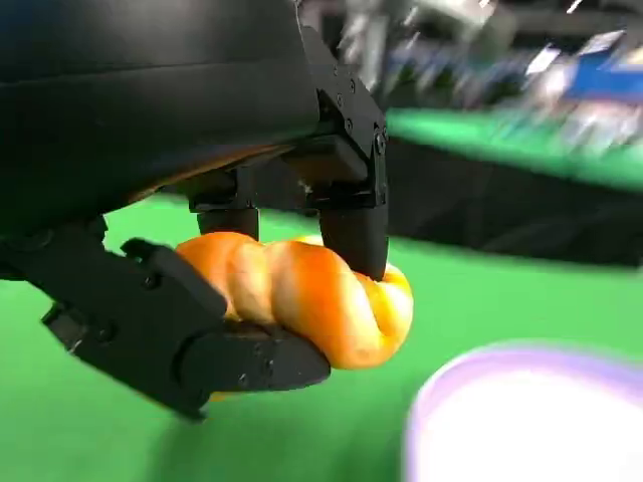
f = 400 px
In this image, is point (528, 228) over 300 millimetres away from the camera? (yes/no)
yes
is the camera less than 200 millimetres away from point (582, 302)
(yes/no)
no
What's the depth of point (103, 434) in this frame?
approx. 18.5 centimetres
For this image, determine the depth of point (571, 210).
approx. 79.0 centimetres
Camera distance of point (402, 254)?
approx. 42.4 centimetres
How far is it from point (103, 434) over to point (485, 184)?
approx. 79.8 centimetres
